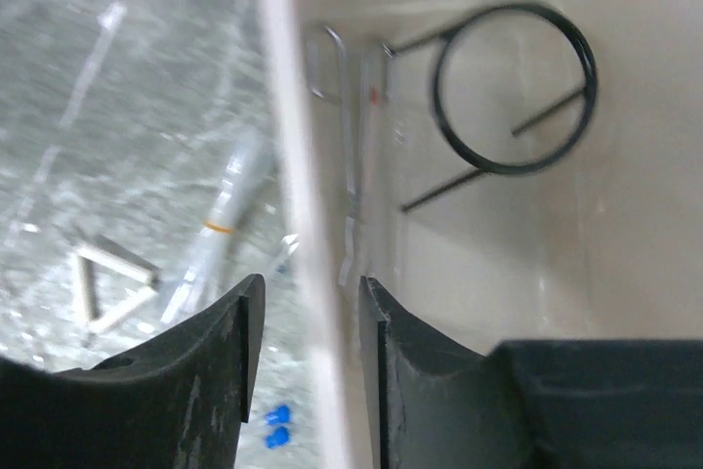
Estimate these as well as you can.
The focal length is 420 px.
Question: Taking error as where the robot ended minus where it should be, in image x increasing rightward: if it should be at the white triangle seen at (88, 254) but ended at the small round blue cap seen at (278, 439), is the error negative or positive?
Answer: positive

Question: If the white triangle seen at (88, 254) tows the small round blue cap seen at (278, 439) behind it, which way is the pair heading in the image, left or right?
Answer: left

